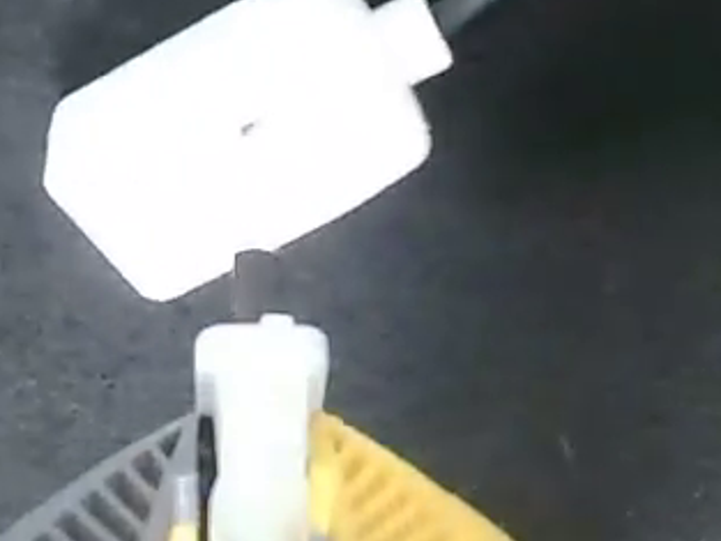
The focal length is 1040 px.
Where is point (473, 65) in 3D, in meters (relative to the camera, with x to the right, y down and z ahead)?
(0.017, -0.031, 0.162)

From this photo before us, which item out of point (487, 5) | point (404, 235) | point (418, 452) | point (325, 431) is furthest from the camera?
point (418, 452)

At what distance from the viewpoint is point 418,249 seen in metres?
0.181

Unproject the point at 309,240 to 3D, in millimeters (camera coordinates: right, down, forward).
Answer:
(-9, -5, 178)

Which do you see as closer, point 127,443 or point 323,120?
point 323,120

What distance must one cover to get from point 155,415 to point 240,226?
0.203ft

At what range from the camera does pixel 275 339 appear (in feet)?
0.410

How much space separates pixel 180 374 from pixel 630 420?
0.088 meters

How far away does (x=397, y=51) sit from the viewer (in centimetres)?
14.4

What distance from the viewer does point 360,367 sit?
19.4cm

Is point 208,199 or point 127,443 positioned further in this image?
point 127,443

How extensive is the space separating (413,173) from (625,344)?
56 millimetres

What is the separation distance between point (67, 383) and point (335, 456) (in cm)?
8.2

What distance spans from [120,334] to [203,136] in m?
0.057

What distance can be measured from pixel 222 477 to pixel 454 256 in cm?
7.2

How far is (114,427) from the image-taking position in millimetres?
197

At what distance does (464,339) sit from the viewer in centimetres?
19.3

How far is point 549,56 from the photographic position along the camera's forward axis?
6.42 inches

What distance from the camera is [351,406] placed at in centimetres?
19.9

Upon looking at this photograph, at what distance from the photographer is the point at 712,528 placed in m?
0.228

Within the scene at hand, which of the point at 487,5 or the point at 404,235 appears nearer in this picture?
the point at 487,5

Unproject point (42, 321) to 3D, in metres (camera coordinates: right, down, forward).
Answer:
(-0.056, 0.009, 0.181)

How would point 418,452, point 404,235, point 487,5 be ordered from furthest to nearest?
point 418,452
point 404,235
point 487,5
